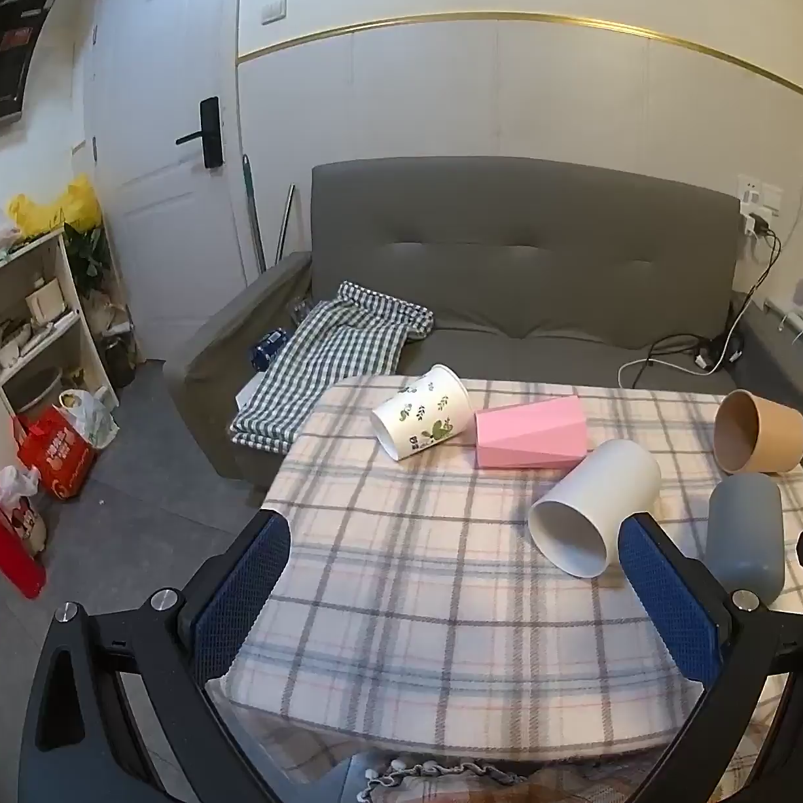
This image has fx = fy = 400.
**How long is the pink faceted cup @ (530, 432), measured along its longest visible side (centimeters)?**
I'd put the pink faceted cup @ (530, 432) at 9.7 centimeters.

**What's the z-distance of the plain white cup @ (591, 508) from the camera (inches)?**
Maybe 9.7 inches.

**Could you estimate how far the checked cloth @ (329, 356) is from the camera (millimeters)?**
Its depth is about 822 millimeters.

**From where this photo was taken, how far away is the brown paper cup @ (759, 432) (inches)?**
Somewhere near 11.8 inches.

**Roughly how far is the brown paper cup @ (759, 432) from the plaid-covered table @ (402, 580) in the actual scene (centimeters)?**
Roughly 34.5 centimeters in a straight line.

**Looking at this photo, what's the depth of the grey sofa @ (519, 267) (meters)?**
Roughly 0.944 meters from the viewpoint.

